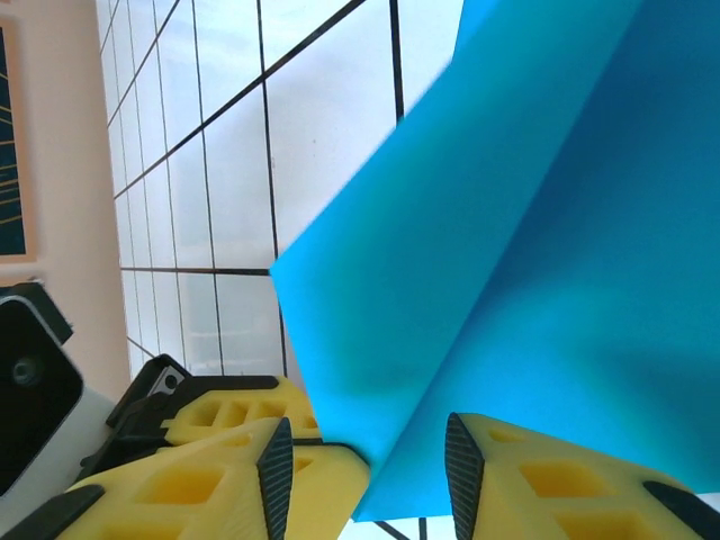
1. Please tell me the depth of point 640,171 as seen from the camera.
91 mm.
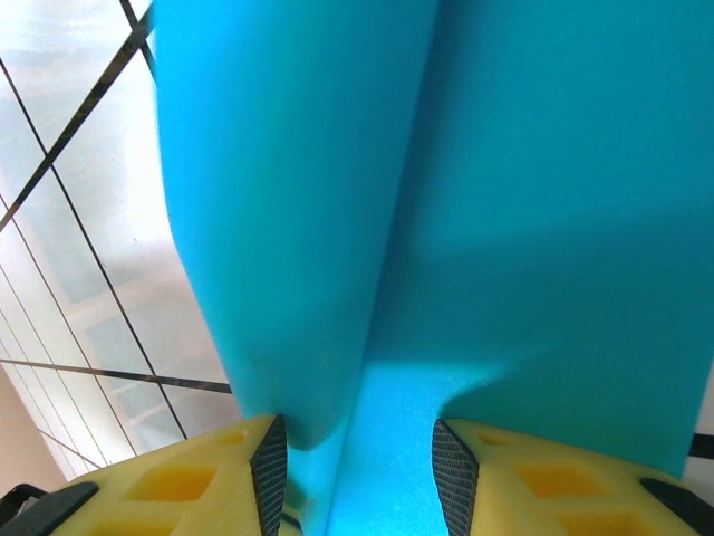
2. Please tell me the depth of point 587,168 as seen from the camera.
56 mm.
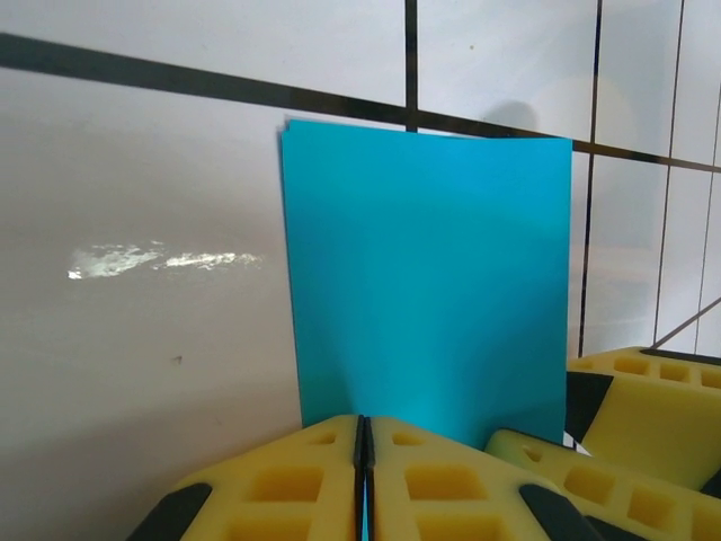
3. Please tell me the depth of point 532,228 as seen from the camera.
121 mm.
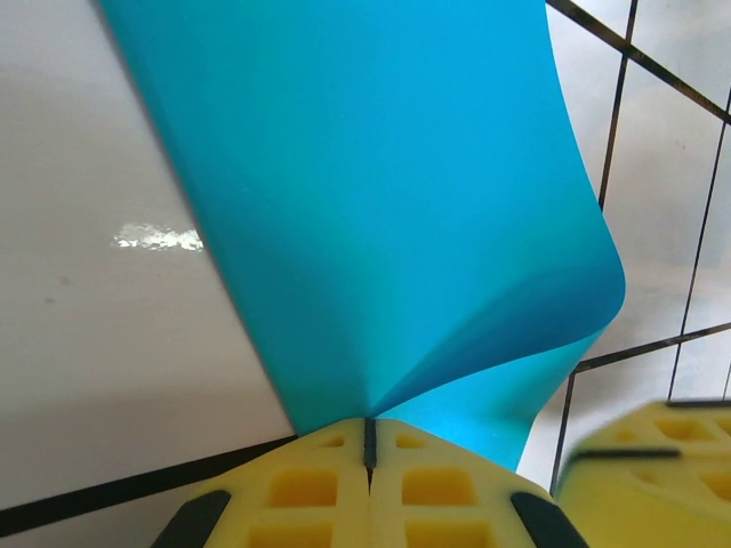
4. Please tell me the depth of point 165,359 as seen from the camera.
68 mm.
